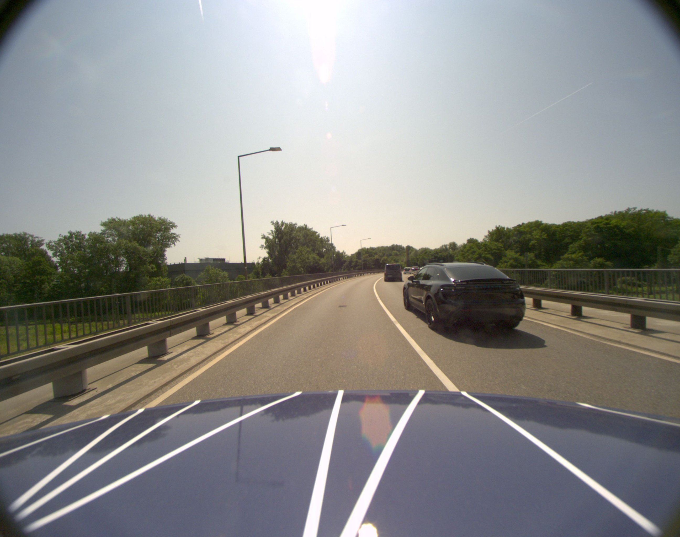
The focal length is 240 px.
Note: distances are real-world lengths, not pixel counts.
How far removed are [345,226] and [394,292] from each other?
86.2ft

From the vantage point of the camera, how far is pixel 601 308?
518 cm

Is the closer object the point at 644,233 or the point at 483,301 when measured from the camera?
the point at 483,301

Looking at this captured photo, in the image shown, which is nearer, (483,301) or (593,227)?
(483,301)

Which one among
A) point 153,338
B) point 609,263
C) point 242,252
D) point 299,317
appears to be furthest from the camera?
point 609,263

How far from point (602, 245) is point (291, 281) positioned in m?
97.4

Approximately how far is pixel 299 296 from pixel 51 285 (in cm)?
11438

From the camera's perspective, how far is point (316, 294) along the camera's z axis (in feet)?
50.6

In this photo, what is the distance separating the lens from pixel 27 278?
255ft

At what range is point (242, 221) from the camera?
1416 centimetres

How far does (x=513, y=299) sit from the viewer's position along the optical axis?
3.91 metres

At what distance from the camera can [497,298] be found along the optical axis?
3937 mm

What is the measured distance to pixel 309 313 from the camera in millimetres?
9220

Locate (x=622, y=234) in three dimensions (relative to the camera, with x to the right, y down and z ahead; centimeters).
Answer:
(8522, -1120, 7233)

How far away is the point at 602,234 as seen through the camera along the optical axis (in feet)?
236

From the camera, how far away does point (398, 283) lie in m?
24.5

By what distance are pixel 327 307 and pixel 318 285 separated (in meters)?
9.74

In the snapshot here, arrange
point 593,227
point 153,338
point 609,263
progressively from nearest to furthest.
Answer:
point 153,338, point 609,263, point 593,227

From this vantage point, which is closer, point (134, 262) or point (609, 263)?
point (609, 263)

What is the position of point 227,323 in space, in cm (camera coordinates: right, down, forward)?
(-319, 147, 671)

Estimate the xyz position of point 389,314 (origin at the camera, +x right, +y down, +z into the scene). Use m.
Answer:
(1.72, 1.53, 8.47)

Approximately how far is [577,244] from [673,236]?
3322 centimetres

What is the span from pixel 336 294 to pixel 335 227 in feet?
83.6
